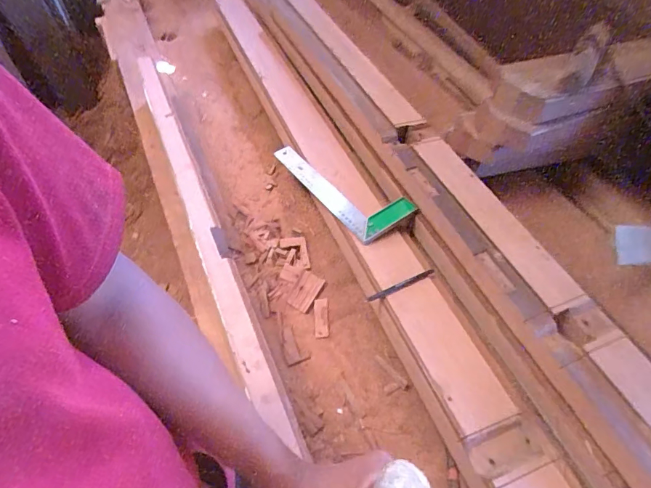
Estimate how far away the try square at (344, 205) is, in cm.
83.1
